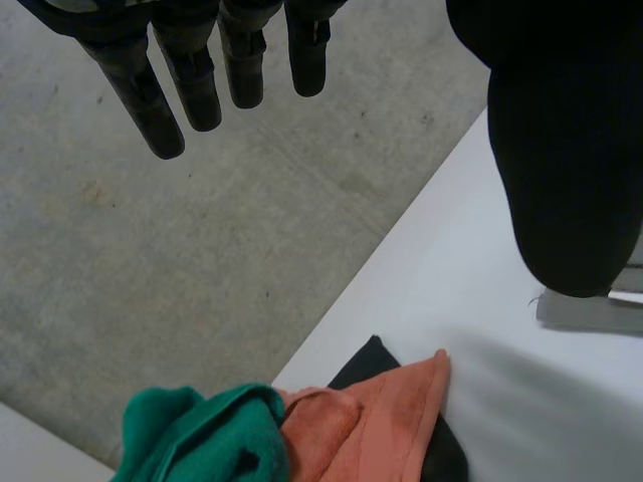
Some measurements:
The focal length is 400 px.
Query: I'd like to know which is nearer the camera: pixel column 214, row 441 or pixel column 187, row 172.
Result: pixel column 214, row 441
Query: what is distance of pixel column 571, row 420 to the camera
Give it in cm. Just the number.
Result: 21
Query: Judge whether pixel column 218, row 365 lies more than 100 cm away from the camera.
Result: No.
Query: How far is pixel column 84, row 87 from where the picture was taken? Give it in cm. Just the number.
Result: 59
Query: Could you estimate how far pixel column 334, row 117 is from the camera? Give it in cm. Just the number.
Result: 67
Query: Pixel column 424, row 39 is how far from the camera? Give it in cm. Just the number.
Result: 70
